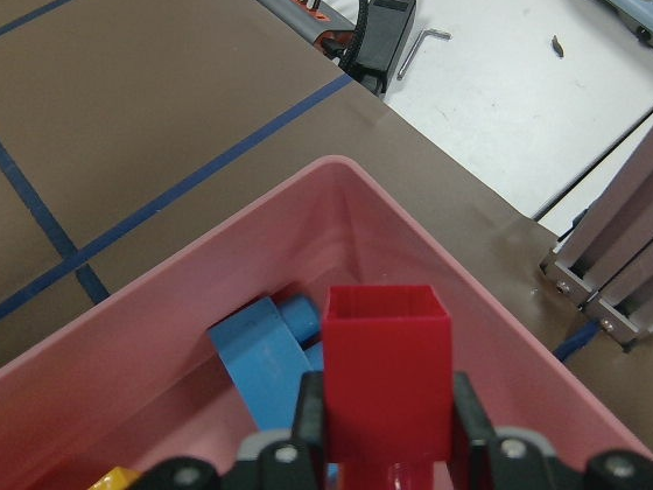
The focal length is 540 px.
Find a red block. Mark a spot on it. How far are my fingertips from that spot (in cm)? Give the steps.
Where the fingertips would meet: at (383, 405), depth ≈ 16.0 cm
Red block: at (386, 333), depth ≈ 13.4 cm
Forward = object depth - fingertip depth = 13.4 - 16.0 = -2.6 cm
Right of the fingertips ≈ -0.1 cm
Down from the fingertips ≈ -2.7 cm
Straight-line distance = sqrt(forward^2 + right^2 + down^2) = sqrt((-2.6)^2 + (-0.1)^2 + (-2.7)^2) = 3.7 cm
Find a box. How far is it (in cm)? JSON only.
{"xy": [127, 387], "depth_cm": 27.9}
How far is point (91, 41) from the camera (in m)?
0.45
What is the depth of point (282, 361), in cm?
27.9
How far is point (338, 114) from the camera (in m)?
0.41
